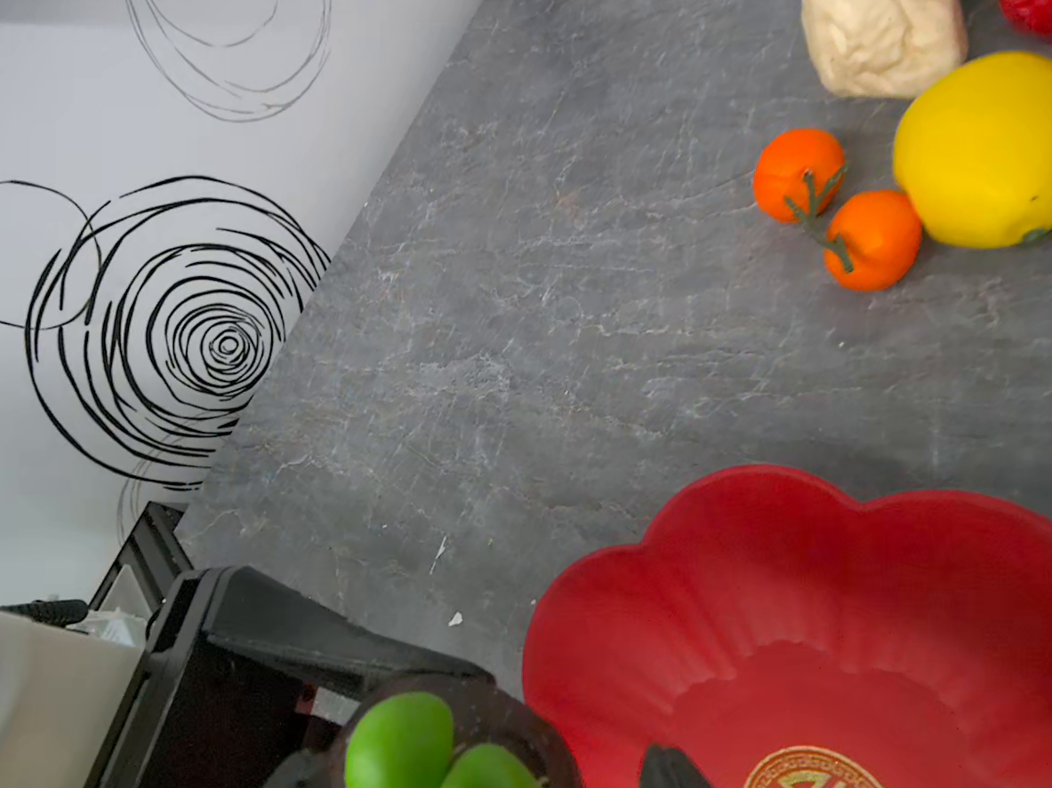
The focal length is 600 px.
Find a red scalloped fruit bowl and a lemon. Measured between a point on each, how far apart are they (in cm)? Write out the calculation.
Red scalloped fruit bowl: pixel (901, 669), depth ≈ 23.6 cm
Lemon: pixel (995, 150), depth ≈ 24.1 cm
Offset across the image ≈ 19.9 cm
Depth offset = 24.1 - 23.6 = 0.5 cm
Total distance = √(offset across the image² + depth offset²) = √(19.9² + 0.5²) = 19.9 cm
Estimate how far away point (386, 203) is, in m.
0.608
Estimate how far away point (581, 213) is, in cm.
44.1
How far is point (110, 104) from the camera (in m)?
0.530
